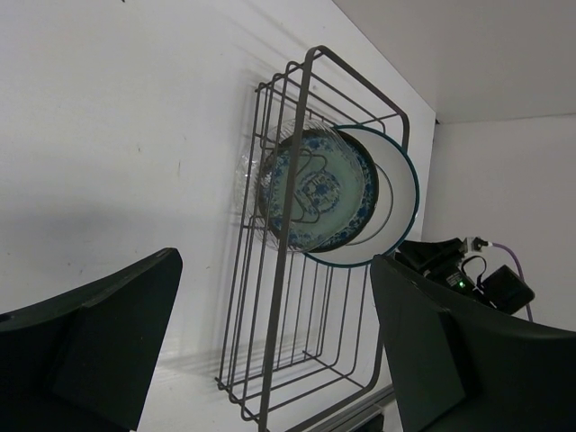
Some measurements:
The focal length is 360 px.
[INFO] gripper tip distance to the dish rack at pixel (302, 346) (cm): 44.9
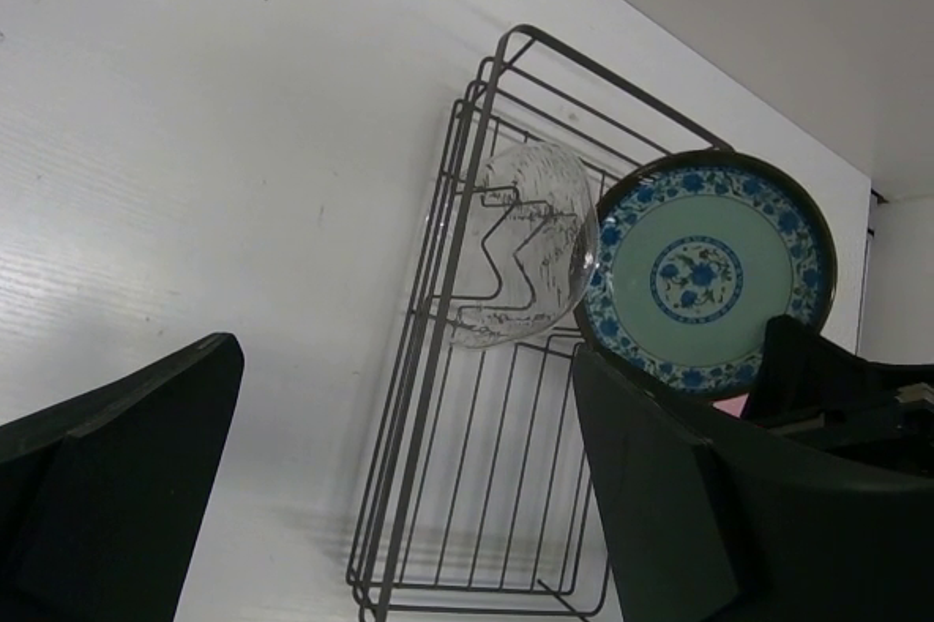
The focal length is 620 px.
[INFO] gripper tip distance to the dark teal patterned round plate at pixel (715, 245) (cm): 29.2
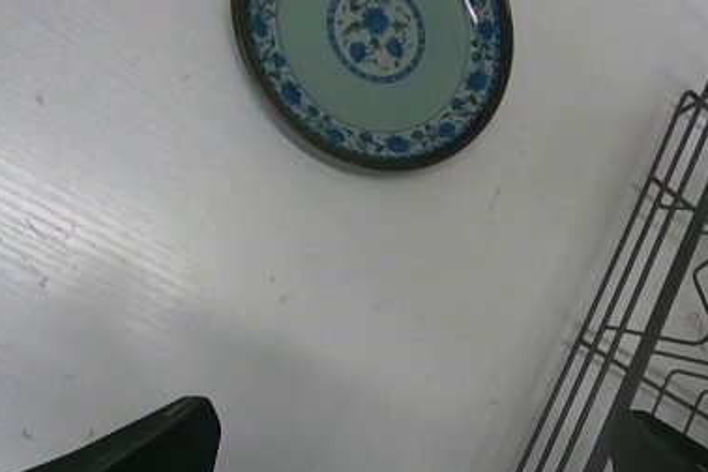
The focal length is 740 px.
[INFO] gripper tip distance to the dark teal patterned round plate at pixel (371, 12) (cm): 29.8
